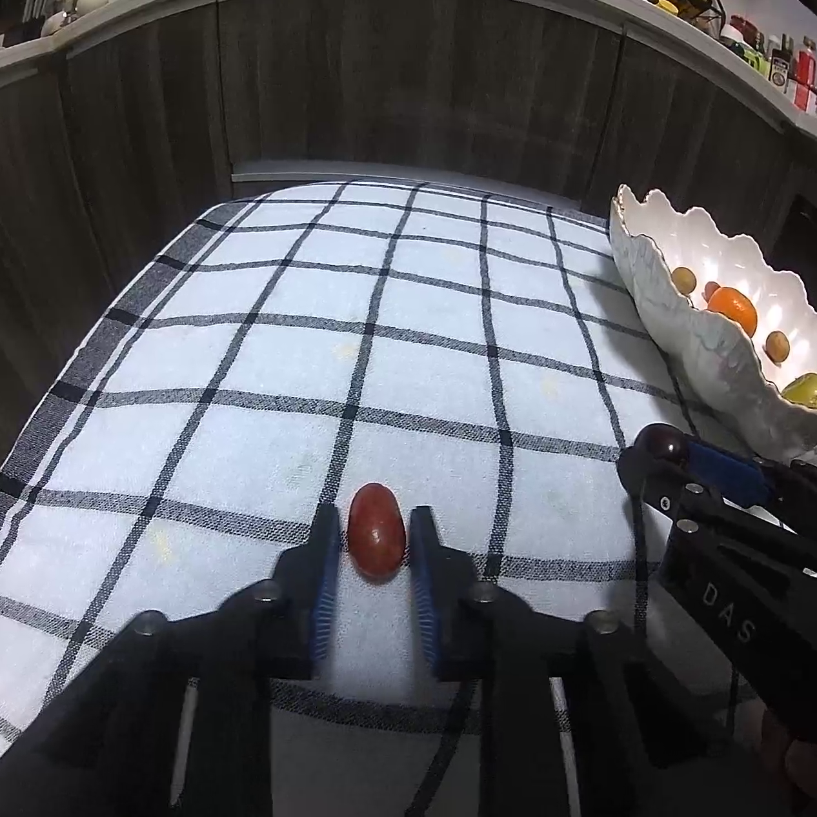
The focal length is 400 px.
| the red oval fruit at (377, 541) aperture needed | 0.017 m |
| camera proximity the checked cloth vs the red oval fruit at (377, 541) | the red oval fruit |
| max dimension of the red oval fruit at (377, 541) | 0.030 m |
